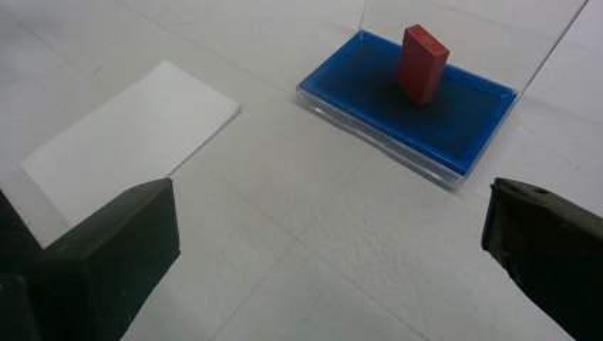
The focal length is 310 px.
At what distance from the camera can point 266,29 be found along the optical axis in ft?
1.010

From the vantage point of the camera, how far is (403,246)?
0.597ft

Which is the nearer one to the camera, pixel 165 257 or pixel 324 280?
pixel 165 257

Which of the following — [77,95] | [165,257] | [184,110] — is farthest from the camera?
[77,95]

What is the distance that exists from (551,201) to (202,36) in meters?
0.321

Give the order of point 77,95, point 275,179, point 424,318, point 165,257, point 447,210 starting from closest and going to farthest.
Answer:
point 165,257, point 424,318, point 447,210, point 275,179, point 77,95

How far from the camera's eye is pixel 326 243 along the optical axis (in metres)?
0.187

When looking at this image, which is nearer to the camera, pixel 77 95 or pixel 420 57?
pixel 420 57

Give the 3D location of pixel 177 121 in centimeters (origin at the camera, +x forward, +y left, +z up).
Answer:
(25.1, 10.1, 3.9)

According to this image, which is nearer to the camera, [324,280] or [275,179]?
[324,280]

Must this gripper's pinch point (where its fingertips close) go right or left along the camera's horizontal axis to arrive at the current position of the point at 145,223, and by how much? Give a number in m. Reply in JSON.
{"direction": "left", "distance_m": 0.047}

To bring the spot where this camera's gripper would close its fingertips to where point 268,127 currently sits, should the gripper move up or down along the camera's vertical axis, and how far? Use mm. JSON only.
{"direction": "up", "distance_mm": 40}

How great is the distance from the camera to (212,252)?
191 mm

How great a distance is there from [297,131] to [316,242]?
87 millimetres

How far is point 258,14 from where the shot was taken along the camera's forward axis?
1.061 feet

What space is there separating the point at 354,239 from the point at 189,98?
7.11 inches

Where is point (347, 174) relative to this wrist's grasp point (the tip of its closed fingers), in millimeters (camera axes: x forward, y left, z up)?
(99, -23, 4)

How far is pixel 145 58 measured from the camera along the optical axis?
301 mm

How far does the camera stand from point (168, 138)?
0.793 ft

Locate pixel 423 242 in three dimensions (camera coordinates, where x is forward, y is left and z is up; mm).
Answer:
(182, -72, -43)

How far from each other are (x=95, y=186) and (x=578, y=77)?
374 millimetres

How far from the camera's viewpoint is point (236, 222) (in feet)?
0.656

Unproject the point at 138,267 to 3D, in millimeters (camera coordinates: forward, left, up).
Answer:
(72, 38, -23)

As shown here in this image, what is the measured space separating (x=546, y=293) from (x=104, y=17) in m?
0.443

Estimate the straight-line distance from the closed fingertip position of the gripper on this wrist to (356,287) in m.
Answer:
0.087

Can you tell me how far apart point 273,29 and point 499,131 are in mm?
221

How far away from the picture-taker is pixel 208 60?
0.290 m
